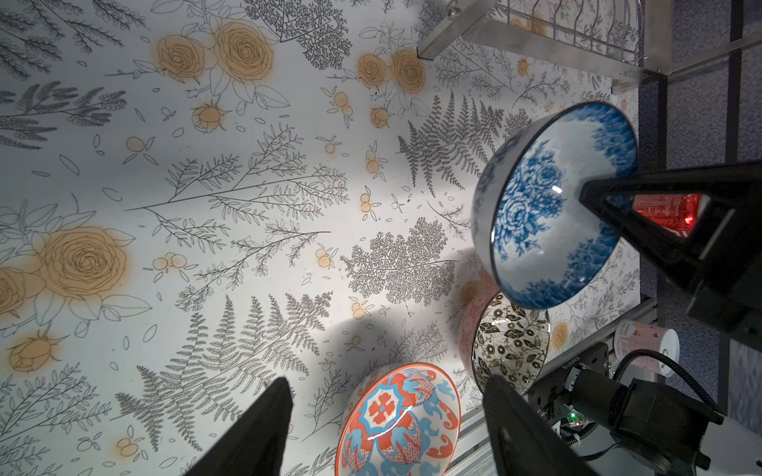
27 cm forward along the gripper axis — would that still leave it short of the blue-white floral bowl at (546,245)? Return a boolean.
False

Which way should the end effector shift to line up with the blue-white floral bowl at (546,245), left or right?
Right

